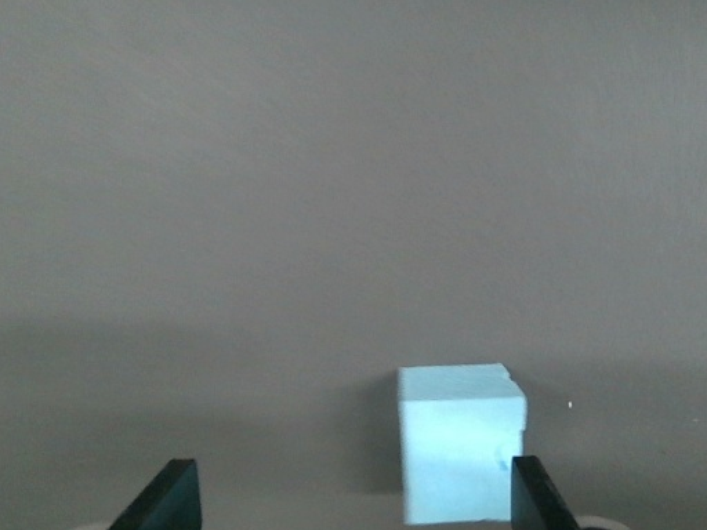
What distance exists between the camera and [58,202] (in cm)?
32.0

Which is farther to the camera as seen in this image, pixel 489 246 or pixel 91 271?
pixel 91 271

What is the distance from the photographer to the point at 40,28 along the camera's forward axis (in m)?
0.31

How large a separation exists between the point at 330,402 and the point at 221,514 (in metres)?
0.10

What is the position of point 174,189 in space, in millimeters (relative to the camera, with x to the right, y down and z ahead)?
(-101, -42, 313)

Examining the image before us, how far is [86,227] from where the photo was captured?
320 mm

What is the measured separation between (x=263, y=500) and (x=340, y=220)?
17.6 cm

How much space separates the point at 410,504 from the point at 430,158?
0.18 meters

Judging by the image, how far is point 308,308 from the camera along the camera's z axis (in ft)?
1.02

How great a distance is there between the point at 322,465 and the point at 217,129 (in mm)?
205

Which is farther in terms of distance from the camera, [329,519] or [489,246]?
[329,519]

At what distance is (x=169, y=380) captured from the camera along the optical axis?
323 millimetres

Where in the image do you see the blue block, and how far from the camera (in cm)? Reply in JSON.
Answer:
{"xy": [459, 440], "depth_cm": 25.6}

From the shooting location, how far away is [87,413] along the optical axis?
1.079ft

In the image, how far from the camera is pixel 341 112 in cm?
30.1

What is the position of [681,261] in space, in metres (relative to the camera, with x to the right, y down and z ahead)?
(0.186, -0.002, 0.290)

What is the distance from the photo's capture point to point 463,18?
291 mm
